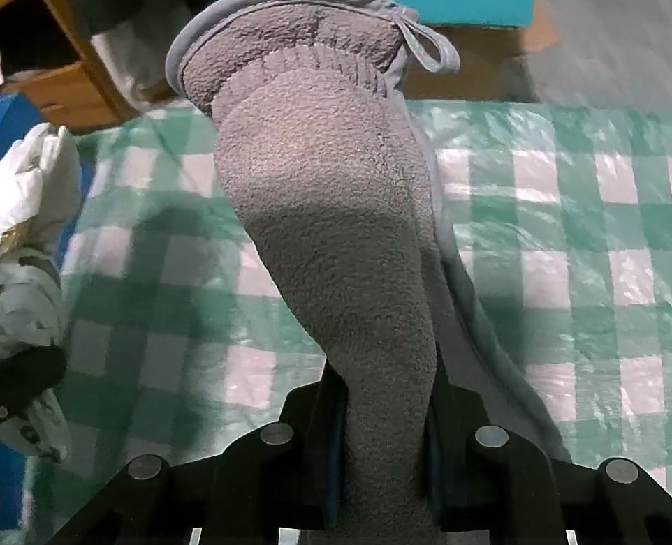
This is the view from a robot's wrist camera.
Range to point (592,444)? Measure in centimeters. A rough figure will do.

approx. 20 cm

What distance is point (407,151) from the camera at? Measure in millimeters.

approx. 106 mm

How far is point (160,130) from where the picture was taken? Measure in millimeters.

approx. 315 mm

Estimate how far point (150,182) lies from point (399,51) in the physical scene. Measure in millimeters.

approx. 246 mm

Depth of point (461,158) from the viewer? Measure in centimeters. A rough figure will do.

approx. 27 cm

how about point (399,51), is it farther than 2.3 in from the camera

yes

